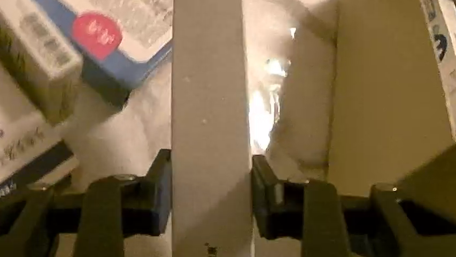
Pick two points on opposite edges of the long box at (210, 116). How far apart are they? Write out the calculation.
Real size ~ 2.6 cm
Edge pixels: (171, 116), (249, 116)
Size in the image = 249 - 171 = 78 px
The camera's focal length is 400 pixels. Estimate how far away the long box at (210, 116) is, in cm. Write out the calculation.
Depth = focal length * real size / size in the image = 400 * 2.6 / 78 = 13.3 cm
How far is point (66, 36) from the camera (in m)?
0.23
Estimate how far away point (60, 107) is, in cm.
20.3
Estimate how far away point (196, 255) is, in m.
0.12
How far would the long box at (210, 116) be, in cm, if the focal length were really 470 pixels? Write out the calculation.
Depth = focal length * real size / size in the image = 470 * 2.6 / 78 = 15.7 cm
